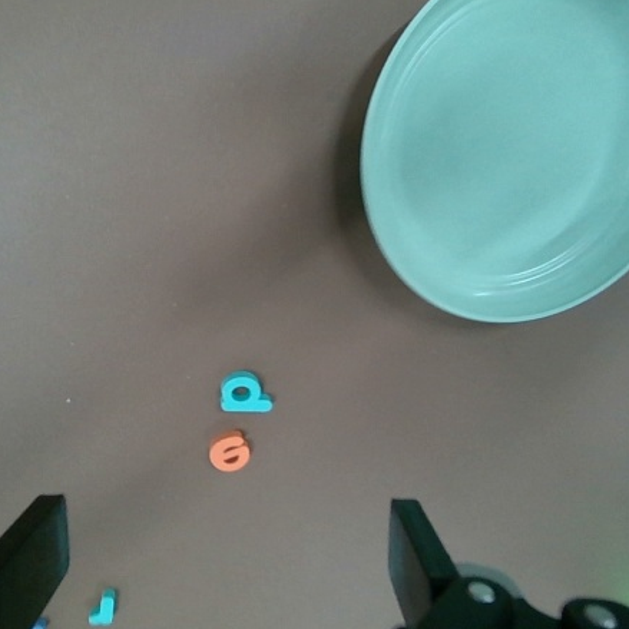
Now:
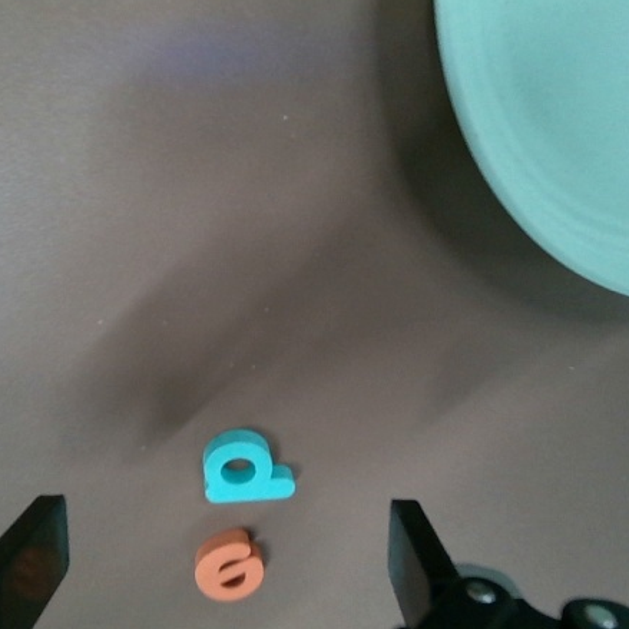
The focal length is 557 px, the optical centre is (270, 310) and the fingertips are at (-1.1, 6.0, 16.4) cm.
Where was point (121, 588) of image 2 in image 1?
[165, 458]
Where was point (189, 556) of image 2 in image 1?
[207, 442]
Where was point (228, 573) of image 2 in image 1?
[229, 454]
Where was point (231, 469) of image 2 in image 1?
[237, 392]
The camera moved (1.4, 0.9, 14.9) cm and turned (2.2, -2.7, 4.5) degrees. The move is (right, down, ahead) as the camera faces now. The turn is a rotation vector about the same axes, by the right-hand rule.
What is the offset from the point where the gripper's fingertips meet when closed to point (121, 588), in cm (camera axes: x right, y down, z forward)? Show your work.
Same point in image 1: (165, 458)
Lens distortion: small
With the camera's turn undone = (165, 458) rotated by (-2.2, 2.7, -4.5) degrees = (204, 487)
Shift in y = 487 - 588 = -101 px
Pixels from centre = 487 - 310 = 177 px
Depth = (focal length * move down - pixels from centre * move ahead) / shift = (557 * 0.9 - 177 * 14.9) / (-101) = (501.3 - 2637.3) / (-101) = -2136 / (-101) = 21.1 cm
Right of the camera = (x - centre x) * depth / focal length = (121 - 270) * 21.1 / 557 = -5.6 cm
Down from the camera = (y - centre y) * depth / focal length = (588 - 310) * 21.1 / 557 = 10.5 cm
Offset = (right, down, depth) - fingertips = (-5.6, 10.5, 21.1) - (-1.1, 6.0, 16.4) = (-4.5, 4.5, 4.7) cm
Between the fingers? no
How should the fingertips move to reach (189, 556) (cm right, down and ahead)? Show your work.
Same point in image 1: (207, 442)
Lens distortion: small
With the camera's turn undone = (207, 442) rotated by (-2.2, 2.7, -4.5) degrees = (244, 468)
Shift in y = 468 - 556 = -88 px
Pixels from centre = 468 - 310 = 158 px
Depth = (focal length * move down - pixels from centre * move ahead) / shift = (557 * 0.9 - 158 * 14.9) / (-88) = (501.3 - 2354.2) / (-88) = -1852.9 / (-88) = 21.1 cm
Right of the camera = (x - centre x) * depth / focal length = (189 - 270) * 21.1 / 557 = -3.1 cm
Down from the camera = (y - centre y) * depth / focal length = (556 - 310) * 21.1 / 557 = 9.3 cm
Offset = (right, down, depth) - fingertips = (-3.1, 9.3, 21.1) - (-1.1, 6.0, 16.4) = (-2.0, 3.3, 4.7) cm
Between the fingers? no
